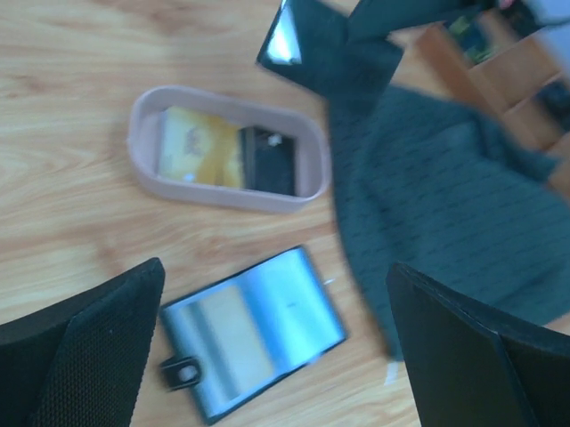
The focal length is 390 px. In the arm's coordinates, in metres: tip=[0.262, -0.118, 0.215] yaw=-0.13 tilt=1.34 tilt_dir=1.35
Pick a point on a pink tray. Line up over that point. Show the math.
Pink tray: pixel (292, 124)
Spot straight below the gripper: (183, 333)
Gap right in the picture ~ 0.083 m
Gap up in the picture ~ 0.220 m
Picture right, in the arm's axes = (cos(yaw), sin(yaw)) = (cos(-0.13), sin(-0.13)) = (0.992, -0.130)
Picture up, in the arm's axes = (-sin(yaw), cos(yaw)) = (0.130, 0.992)
Move = gap right * picture right + gap up * picture up = 0.083 * (0.992, -0.130) + 0.220 * (0.130, 0.992) = (0.111, 0.207) m
Goal = tip + move = (0.262, -0.118) + (0.111, 0.207) = (0.373, 0.089) m
Length of the move = sqrt(0.111**2 + 0.207**2) = 0.235 m
Lined up before moving (within 0.02 m)? 0.235 >= 0.02, so no
